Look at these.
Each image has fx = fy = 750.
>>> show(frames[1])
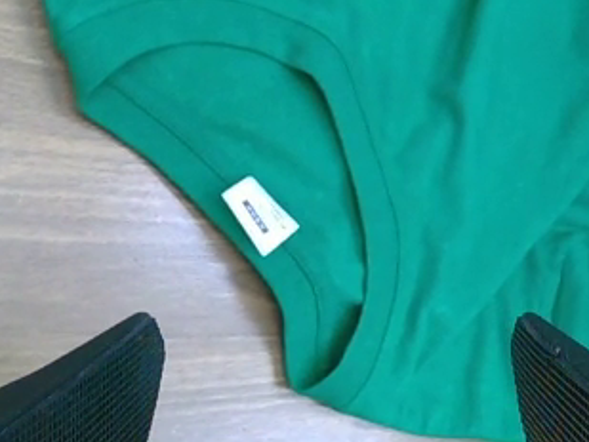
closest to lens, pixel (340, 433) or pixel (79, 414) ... pixel (79, 414)
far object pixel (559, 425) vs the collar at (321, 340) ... the collar at (321, 340)
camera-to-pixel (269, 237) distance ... 33.0 cm
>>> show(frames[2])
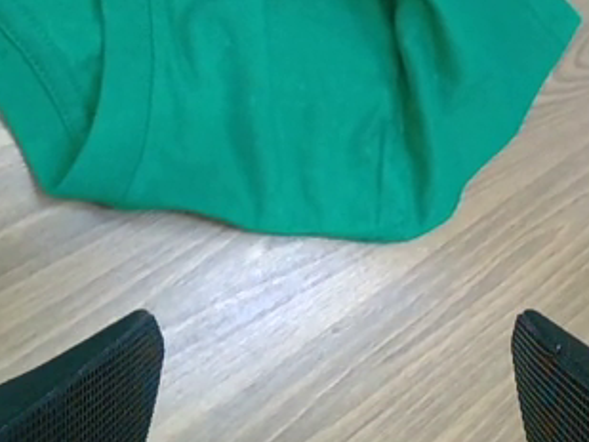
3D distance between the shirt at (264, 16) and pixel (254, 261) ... 10.1 cm
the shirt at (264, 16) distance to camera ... 31.1 cm
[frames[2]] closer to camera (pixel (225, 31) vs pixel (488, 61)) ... pixel (225, 31)
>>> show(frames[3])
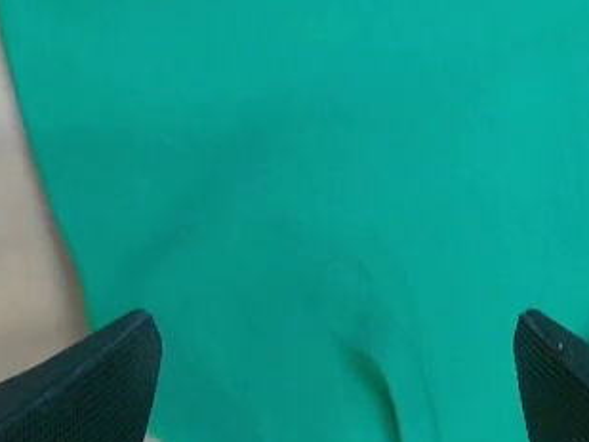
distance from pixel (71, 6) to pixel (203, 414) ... 14.8 cm
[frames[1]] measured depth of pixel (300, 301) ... 33.6 cm
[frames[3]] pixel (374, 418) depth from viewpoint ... 30.0 cm
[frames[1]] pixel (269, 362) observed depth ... 33.0 cm
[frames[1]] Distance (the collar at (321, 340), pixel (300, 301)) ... 2.1 cm
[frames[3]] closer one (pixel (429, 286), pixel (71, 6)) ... pixel (71, 6)
